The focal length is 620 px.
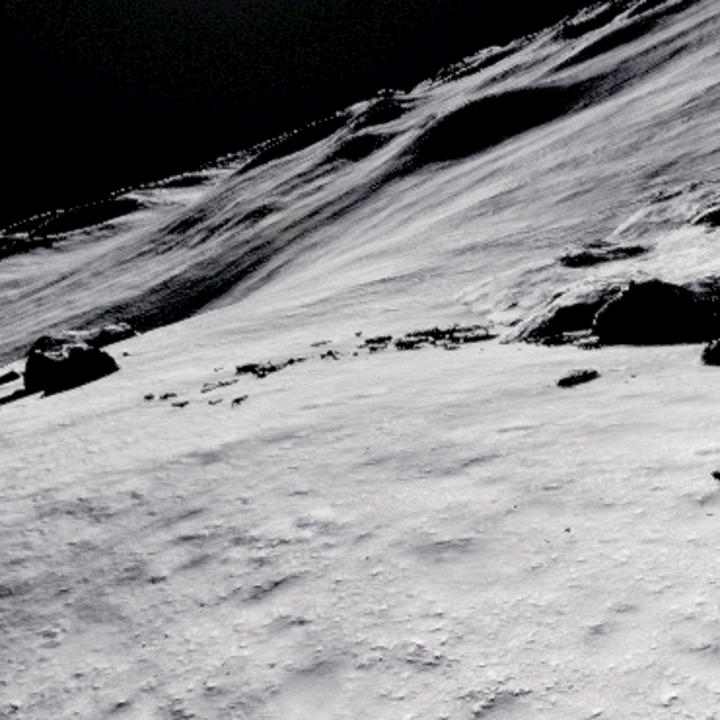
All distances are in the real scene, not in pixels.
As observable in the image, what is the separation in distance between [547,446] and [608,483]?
6.34ft

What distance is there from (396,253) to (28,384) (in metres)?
39.9

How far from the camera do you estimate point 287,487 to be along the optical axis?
41.9 ft

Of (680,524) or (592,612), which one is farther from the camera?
(680,524)

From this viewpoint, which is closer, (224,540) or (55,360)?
(224,540)

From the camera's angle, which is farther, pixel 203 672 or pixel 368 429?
pixel 368 429

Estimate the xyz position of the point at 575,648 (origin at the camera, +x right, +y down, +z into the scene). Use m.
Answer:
(2.06, 2.82, 6.35)

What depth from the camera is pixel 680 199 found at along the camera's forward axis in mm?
40680

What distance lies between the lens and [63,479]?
56.9 ft

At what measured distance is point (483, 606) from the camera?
24.7 feet

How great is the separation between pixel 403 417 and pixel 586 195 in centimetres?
5372

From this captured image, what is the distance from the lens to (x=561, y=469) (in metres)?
10.2

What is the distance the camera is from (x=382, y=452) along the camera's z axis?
13.3m

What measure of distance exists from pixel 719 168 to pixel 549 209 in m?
13.8

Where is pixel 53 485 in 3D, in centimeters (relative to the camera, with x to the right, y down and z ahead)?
(-879, 359, 1707)

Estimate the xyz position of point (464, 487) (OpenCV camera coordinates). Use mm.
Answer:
(1683, 2131, 10639)

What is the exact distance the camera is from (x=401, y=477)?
11.9 metres

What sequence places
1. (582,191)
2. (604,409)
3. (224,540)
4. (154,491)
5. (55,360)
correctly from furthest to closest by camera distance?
(582,191)
(55,360)
(154,491)
(604,409)
(224,540)

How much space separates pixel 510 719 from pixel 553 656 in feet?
2.80

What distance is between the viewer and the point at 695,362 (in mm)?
14469

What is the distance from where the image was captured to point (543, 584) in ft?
24.9

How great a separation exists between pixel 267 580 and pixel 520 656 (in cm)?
430

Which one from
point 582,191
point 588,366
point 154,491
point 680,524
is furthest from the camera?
point 582,191
